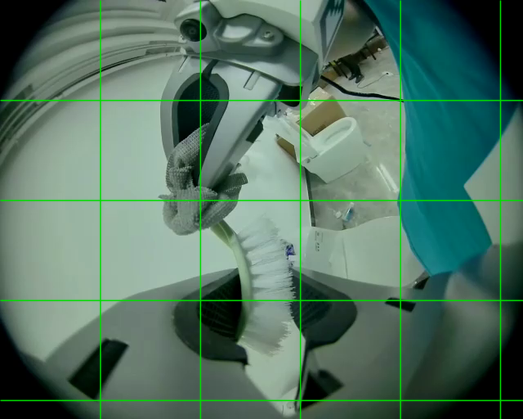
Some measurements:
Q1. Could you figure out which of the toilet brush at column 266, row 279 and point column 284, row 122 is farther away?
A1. point column 284, row 122

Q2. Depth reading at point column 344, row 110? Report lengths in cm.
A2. 147.7 centimeters

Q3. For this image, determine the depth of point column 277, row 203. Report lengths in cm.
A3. 100.7 centimeters

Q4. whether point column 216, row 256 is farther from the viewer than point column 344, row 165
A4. no

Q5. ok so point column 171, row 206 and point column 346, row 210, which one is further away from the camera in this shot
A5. point column 346, row 210

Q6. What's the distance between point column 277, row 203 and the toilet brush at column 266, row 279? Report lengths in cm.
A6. 93.2 centimeters

